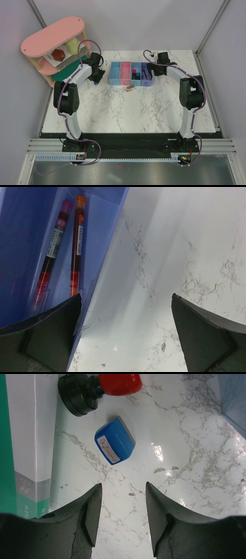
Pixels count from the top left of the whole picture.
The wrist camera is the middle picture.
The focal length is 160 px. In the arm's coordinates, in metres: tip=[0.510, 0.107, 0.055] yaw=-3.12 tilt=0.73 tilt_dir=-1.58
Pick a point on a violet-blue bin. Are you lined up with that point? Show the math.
Violet-blue bin: at (47, 239)
Spot straight below the gripper: (125, 289)
Gap right in the picture ≈ -0.083 m
Gap up in the picture ≈ 0.058 m
Picture right, in the arm's axes = (cos(yaw), sin(yaw)) = (cos(-3.12), sin(-3.12)) = (-1.000, -0.022)
Picture up, in the arm's axes = (-sin(yaw), cos(yaw)) = (0.022, -1.000)
Move = gap right × picture right + gap up × picture up = -0.083 × (-1.000, -0.022) + 0.058 × (0.022, -1.000) = (0.084, -0.056) m
Goal = tip + move = (0.510, 0.107) + (0.084, -0.056) = (0.594, 0.051) m
Length of the move = √(0.084² + (-0.056)²) = 0.101 m
Lined up (within 0.02 m)? 0.101 ≥ 0.02, so no
